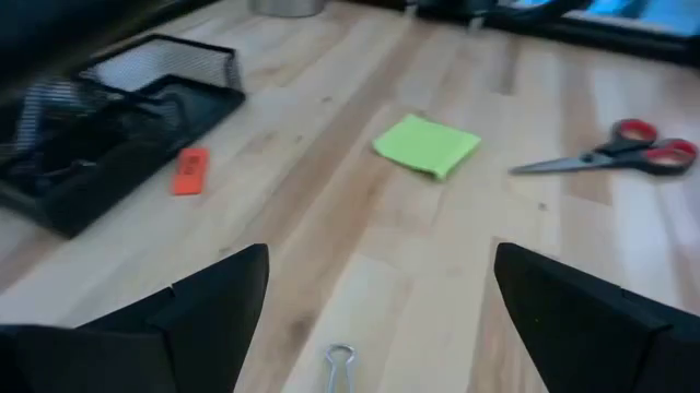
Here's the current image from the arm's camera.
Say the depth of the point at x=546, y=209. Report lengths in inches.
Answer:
About 11.1 inches.
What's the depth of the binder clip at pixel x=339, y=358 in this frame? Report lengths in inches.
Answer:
7.5 inches.
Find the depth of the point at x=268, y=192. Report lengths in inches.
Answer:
10.9 inches or so.
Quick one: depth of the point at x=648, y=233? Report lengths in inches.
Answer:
Its depth is about 10.6 inches.
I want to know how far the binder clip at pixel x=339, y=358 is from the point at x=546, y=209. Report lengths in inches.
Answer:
The distance is about 8.0 inches.
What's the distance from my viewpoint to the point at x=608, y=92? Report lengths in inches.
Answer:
Looks like 17.2 inches.
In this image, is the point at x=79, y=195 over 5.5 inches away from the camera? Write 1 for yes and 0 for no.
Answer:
1
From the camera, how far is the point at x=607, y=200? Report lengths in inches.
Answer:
Depth: 11.6 inches.
